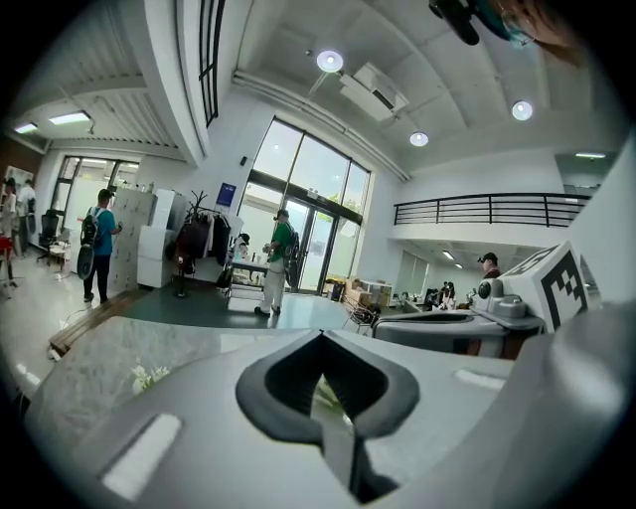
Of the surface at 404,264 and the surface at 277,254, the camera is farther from the surface at 404,264.
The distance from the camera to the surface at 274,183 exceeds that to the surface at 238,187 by 57cm.
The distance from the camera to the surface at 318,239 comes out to 402cm.
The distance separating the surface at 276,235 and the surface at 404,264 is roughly 547cm.
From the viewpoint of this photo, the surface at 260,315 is 223cm away.
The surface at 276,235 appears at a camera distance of 231cm.
